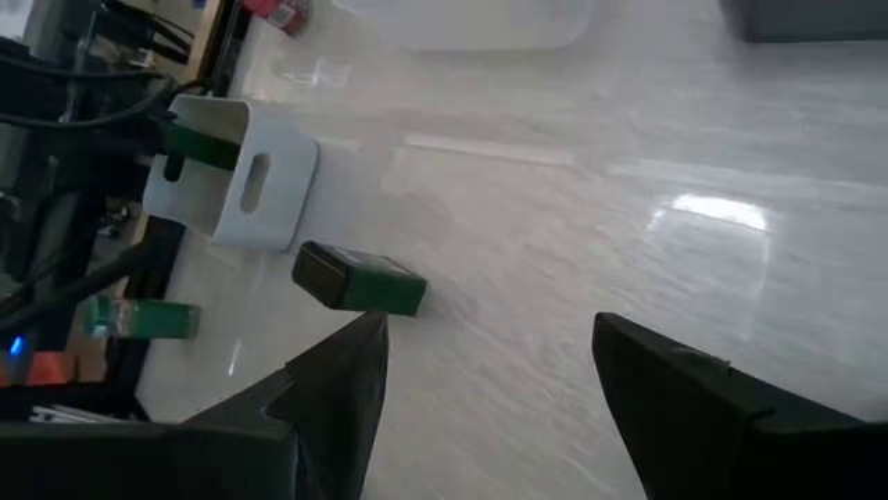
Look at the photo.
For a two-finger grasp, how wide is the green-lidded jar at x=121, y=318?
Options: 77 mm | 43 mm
43 mm
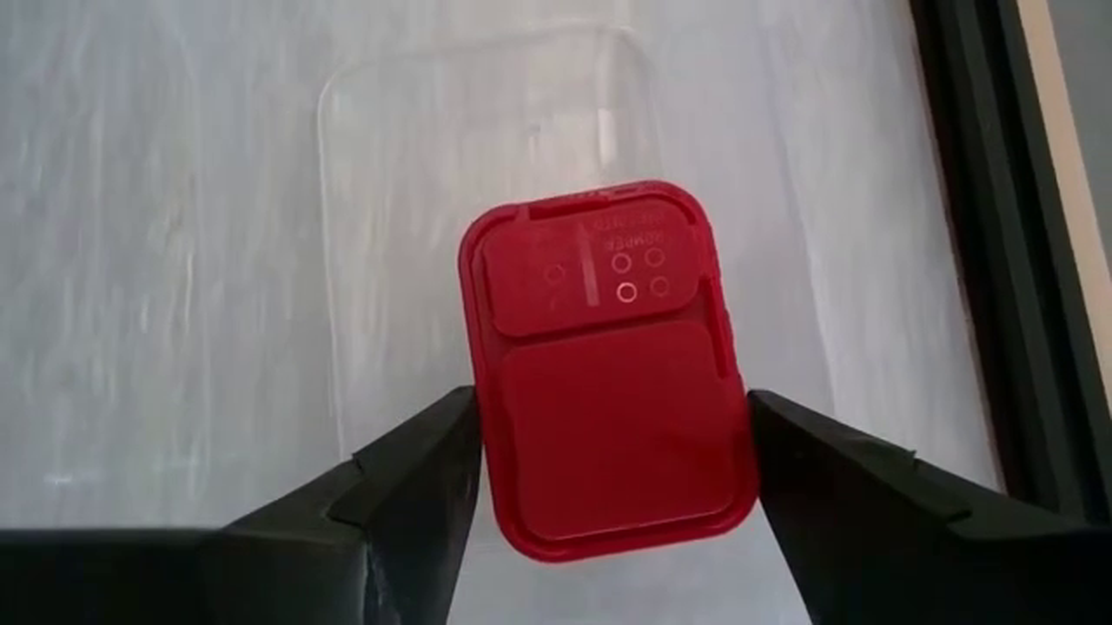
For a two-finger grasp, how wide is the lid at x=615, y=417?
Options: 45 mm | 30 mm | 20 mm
45 mm
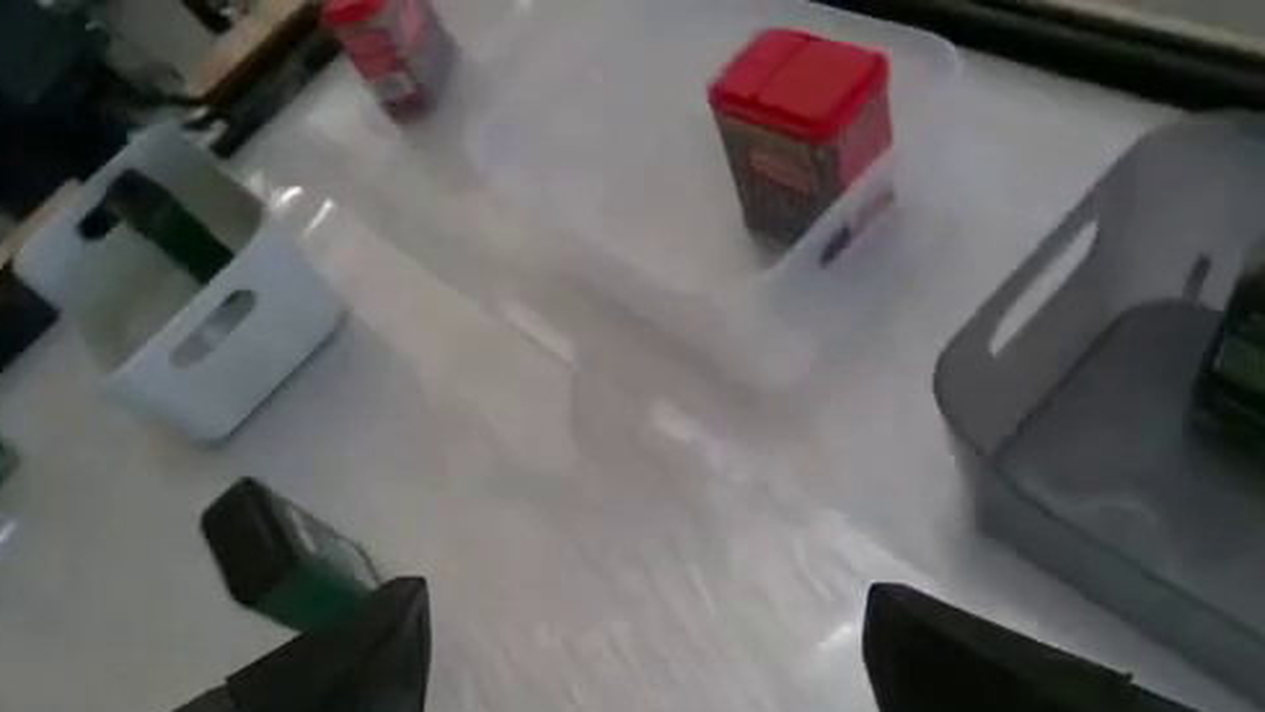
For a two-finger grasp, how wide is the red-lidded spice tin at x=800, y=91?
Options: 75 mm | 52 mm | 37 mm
75 mm
